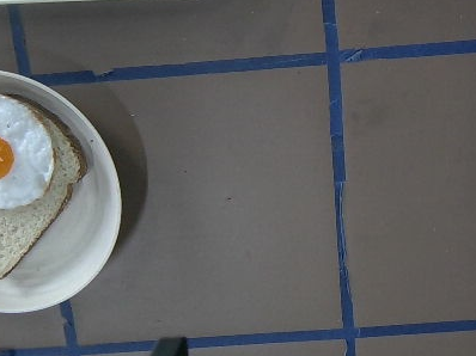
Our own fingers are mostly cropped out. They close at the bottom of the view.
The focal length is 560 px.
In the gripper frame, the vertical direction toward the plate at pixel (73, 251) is down.
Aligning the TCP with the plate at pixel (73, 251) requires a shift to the left.
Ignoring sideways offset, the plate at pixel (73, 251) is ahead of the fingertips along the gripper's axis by 0.30 m.
